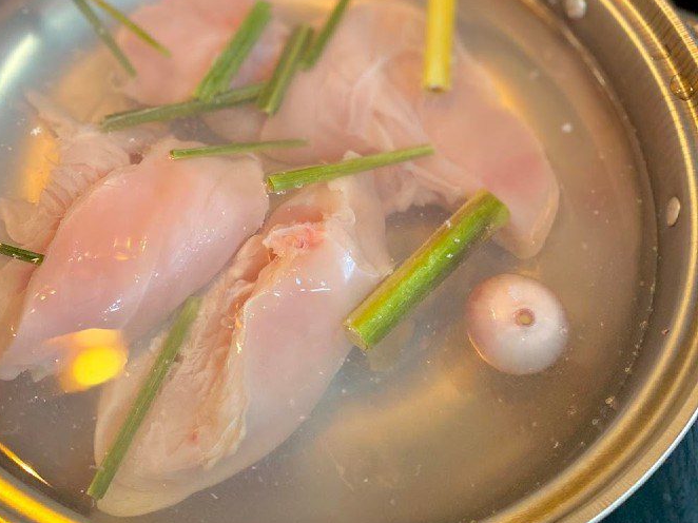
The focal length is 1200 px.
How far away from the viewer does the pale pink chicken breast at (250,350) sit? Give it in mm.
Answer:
I'd say 409 millimeters.
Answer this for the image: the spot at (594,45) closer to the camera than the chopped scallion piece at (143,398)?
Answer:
no
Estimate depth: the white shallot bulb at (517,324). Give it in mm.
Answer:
Maybe 425 millimeters.
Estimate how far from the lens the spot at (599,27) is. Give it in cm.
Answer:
Roughly 48.3 centimeters.
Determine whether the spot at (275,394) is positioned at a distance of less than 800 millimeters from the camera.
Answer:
yes
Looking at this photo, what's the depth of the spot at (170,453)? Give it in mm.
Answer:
It's about 398 millimeters away.
